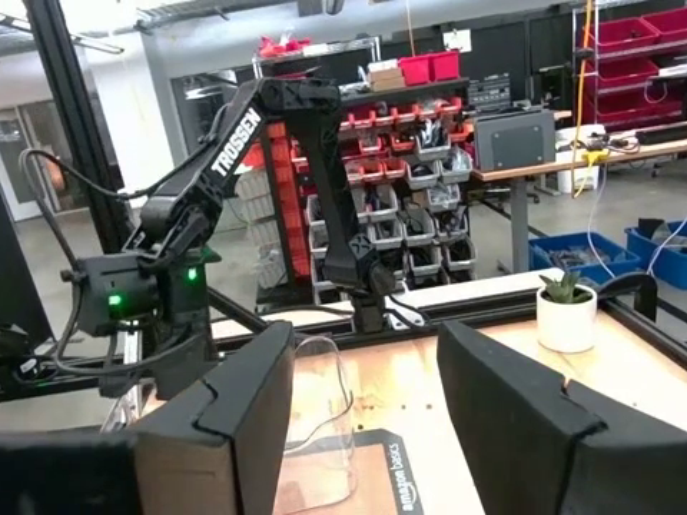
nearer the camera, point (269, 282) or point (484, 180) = point (484, 180)
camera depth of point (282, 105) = 0.56 meters
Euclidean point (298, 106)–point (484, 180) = 1.83 meters
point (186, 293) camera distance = 0.47 meters
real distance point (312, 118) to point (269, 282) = 2.37 meters
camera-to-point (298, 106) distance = 0.58 meters
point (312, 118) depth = 0.61 meters
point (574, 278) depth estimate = 0.67 meters
